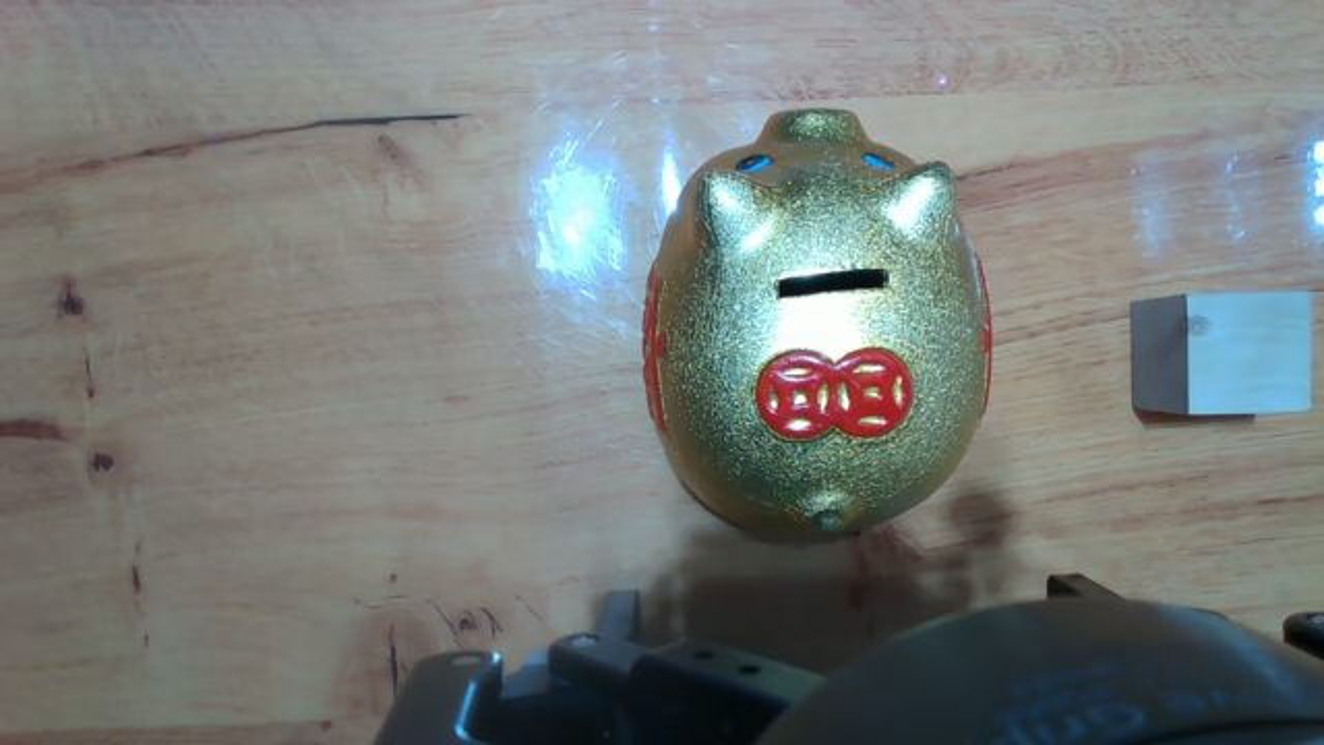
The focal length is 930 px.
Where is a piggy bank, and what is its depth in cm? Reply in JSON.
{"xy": [820, 332], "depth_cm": 30.4}
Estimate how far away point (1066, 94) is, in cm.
42.2
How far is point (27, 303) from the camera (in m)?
0.43
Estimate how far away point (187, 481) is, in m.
0.43
